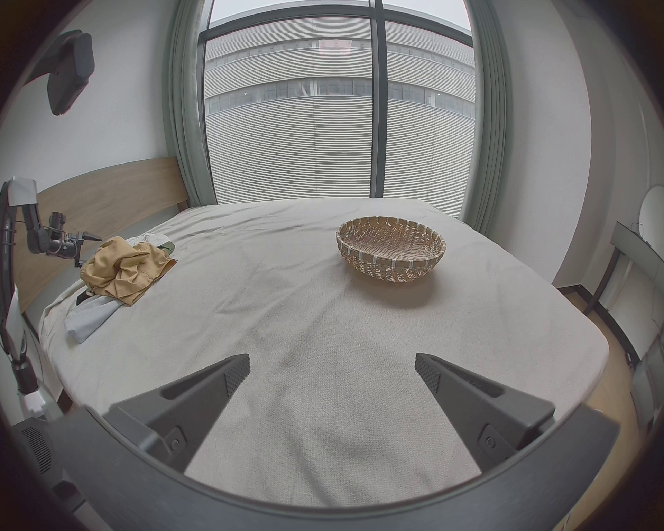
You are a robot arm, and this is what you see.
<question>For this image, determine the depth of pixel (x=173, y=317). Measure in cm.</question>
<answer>Roughly 30.5cm.</answer>
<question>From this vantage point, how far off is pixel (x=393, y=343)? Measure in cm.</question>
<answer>Roughly 25.8cm.</answer>
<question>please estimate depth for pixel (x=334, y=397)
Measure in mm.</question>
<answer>Roughly 193mm.</answer>
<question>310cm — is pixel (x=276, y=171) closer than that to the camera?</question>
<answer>Yes.</answer>
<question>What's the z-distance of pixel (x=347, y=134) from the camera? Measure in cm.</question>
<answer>Roughly 119.1cm.</answer>
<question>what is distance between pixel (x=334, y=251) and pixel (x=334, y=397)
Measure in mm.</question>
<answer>Roughly 395mm.</answer>
